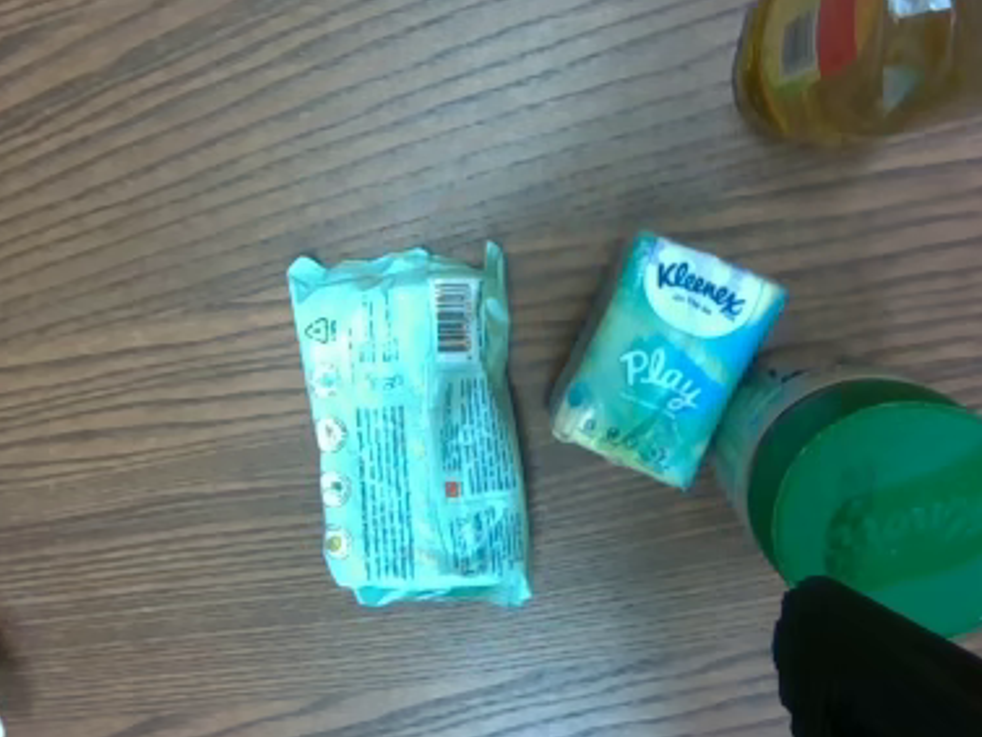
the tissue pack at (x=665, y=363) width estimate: 5.2 centimeters.
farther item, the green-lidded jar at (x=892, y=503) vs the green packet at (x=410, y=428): The green packet.
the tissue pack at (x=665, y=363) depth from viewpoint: 27.1 centimeters.
